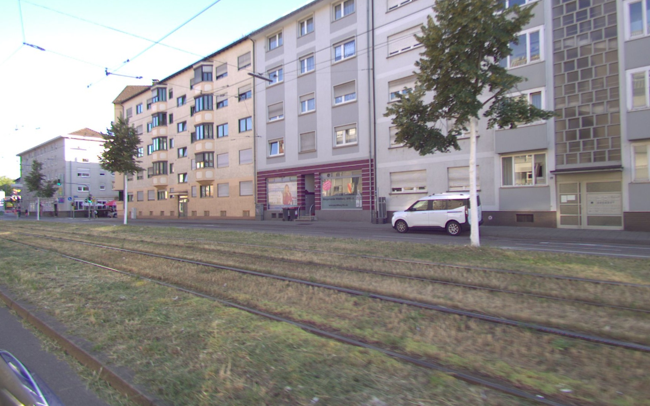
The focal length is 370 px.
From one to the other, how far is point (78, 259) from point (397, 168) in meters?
17.0

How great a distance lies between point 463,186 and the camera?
19.8m

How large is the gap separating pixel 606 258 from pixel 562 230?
838 cm

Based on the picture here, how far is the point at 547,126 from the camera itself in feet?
55.0

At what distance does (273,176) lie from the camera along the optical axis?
30.1 meters

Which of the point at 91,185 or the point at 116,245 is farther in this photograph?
the point at 91,185

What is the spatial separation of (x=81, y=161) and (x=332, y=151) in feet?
215

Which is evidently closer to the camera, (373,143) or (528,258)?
(528,258)

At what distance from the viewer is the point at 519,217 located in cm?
1797

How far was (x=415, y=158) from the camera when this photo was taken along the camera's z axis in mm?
21565

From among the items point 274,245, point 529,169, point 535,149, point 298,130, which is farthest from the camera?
point 298,130

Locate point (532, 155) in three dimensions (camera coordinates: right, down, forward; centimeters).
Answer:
(975, -217, 1733)

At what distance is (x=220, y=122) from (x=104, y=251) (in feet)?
83.7

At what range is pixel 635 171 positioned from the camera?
14806 mm

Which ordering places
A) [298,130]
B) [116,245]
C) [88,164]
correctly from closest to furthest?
[116,245]
[298,130]
[88,164]

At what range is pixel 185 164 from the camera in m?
39.8

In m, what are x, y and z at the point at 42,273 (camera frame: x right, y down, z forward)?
(-5.58, 1.36, 7.35)

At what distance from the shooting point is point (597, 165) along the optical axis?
15.7 meters

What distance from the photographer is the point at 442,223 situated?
55.1ft

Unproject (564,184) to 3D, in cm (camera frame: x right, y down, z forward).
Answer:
(1074, -83, 1659)

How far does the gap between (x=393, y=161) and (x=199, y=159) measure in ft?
71.0

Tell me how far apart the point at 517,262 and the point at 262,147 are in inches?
1016

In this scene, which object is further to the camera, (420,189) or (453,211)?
(420,189)
